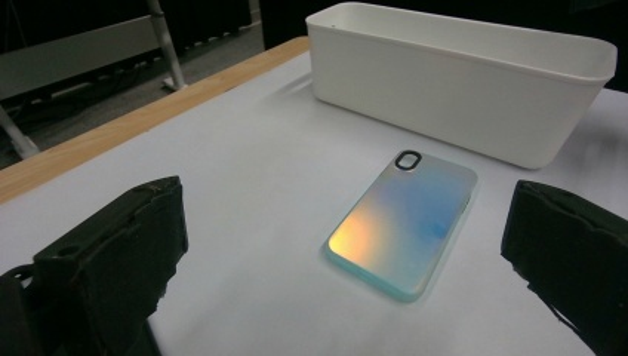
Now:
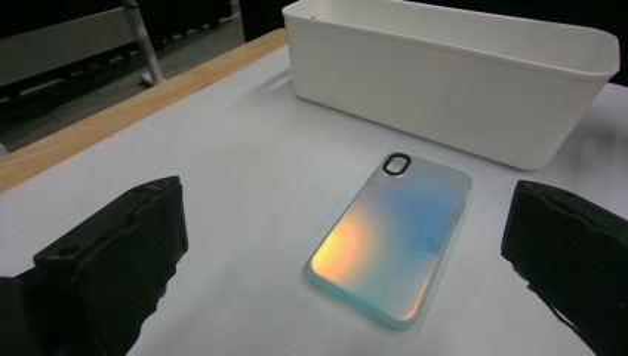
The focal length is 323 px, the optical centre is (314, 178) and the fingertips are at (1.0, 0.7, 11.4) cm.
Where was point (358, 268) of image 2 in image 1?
[371, 249]
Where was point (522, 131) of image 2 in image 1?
[524, 131]
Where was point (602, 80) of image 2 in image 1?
[597, 85]
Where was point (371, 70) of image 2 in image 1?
[386, 74]
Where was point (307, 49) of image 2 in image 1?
[328, 55]
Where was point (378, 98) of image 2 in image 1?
[392, 100]
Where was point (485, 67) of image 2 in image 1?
[490, 72]
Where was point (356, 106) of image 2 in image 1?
[371, 107]
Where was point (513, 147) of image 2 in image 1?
[516, 147]
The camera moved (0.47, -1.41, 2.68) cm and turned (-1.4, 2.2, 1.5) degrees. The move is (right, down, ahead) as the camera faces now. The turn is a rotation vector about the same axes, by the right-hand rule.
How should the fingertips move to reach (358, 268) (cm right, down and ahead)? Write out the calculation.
Same point in image 1: (371, 249)
Lens distortion: small
Corrected for the turn = (371, 249) rotated by (1.4, -2.2, -1.5) degrees = (360, 239)
Disparity in y = 239 - 268 = -29 px
Pixels from centre = 239 - 178 = 61 px
Depth = (focal length · move down - pixels from centre · move ahead) / disparity = (323 · (-1.41) - 61 · 2.68) / (-29) = (-455.43 - 163.48) / (-29) = -618.91 / (-29) = 21.3 cm
Right of the camera = (x - centre x) · depth / focal length = (358 - 314) · 21.3 / 323 = 2.9 cm
Down from the camera = (y - centre y) · depth / focal length = (268 - 178) · 21.3 / 323 = 5.9 cm
Offset = (right, down, depth) - fingertips = (2.9, 5.9, 21.3) - (1.0, 0.7, 11.4) = (1.9, 5.2, 9.9) cm
Between the fingers? no
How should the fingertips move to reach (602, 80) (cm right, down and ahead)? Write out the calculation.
Same point in image 1: (597, 85)
Lens distortion: small
Corrected for the turn = (597, 85) rotated by (1.4, -2.2, -1.5) degrees = (575, 72)
Disparity in x = 575 - 602 = -27 px
Pixels from centre = 575 - 314 = 261 px
Depth = (focal length · move right - pixels from centre · move ahead) / disparity = (323 · 0.47 - 261 · 2.68) / (-27) = (151.81 - 699.48) / (-27) = -547.67 / (-27) = 20.3 cm
Right of the camera ≈ 18.3 cm
Down from the camera ≈ -6.2 cm
Offset = (right, down, depth) - fingertips = (18.3, -6.2, 20.3) - (1.0, 0.7, 11.4) = (17.3, -6.9, 8.9) cm
Between the fingers? no
